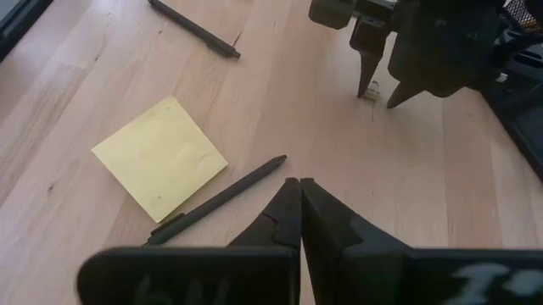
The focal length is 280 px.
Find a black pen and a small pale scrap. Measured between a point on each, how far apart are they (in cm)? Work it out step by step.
Black pen: pixel (181, 221), depth ≈ 22.5 cm
Small pale scrap: pixel (159, 155), depth ≈ 22.6 cm
Gap across the image ≈ 5.7 cm
Depth gap = 22.6 − 22.5 = 0.1 cm
Total distance = √(gap across the image² + depth gap²) = √(5.7² + 0.1²) = 5.7 cm
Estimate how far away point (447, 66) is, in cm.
17.3
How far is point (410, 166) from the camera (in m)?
0.267
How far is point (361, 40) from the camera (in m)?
0.233
